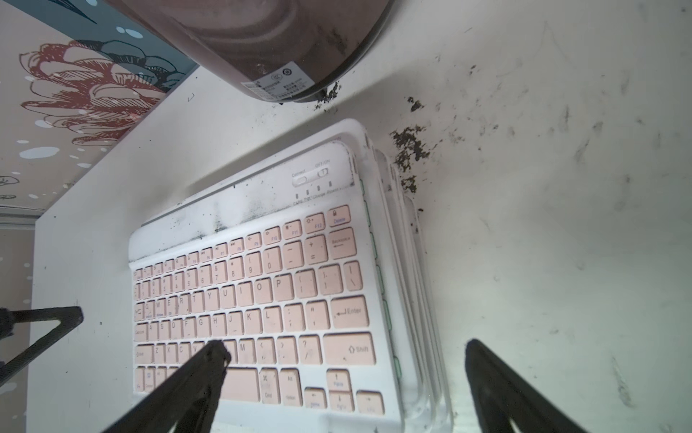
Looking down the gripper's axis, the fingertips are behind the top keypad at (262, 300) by 2in.
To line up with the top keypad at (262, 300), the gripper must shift left.
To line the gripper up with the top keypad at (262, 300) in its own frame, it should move 2in left and 1in down.
